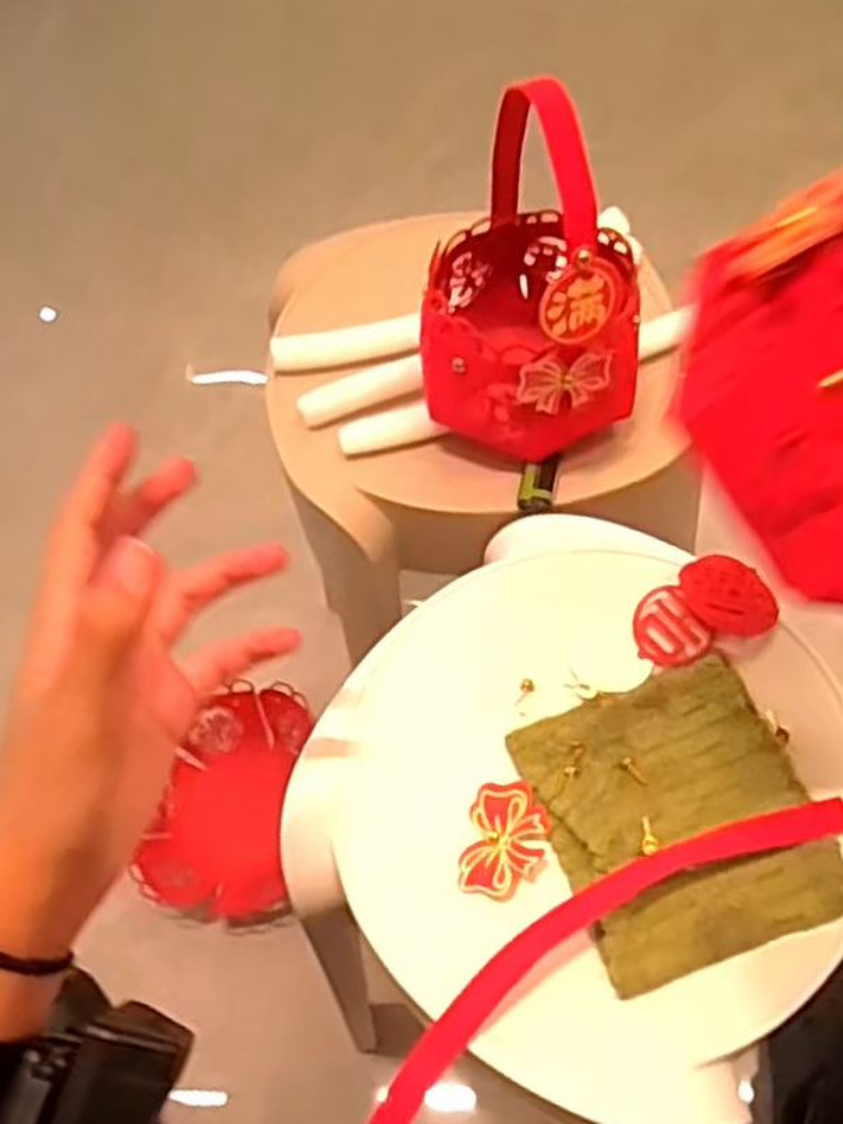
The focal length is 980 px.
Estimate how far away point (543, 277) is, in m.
0.43
